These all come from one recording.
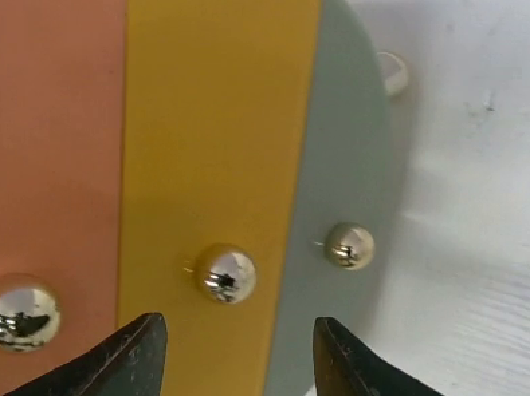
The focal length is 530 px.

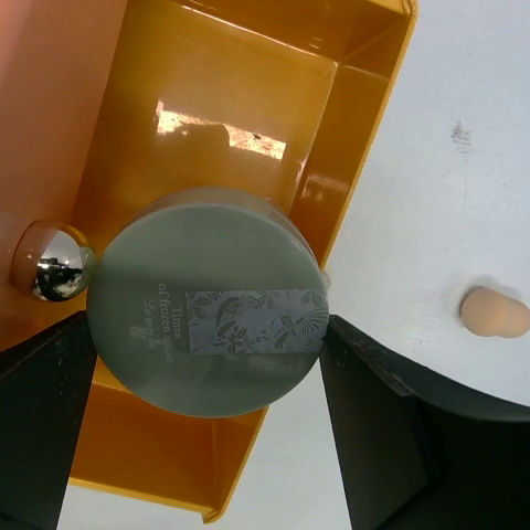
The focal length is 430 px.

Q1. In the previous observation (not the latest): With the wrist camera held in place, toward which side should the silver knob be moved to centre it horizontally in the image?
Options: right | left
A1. left

